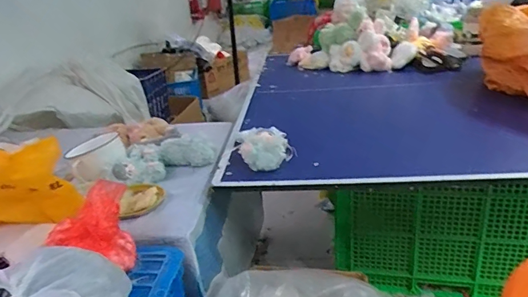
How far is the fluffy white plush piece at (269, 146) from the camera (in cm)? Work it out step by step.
Edges: (237, 151), (296, 151)
Actual span ≈ 14.8 cm
Span in the image = 296 - 237 = 59 px
Focal length ≈ 410 px
Depth = focal length × actual span / span in the image = 410 × 14.8 / 59 = 102.8 cm
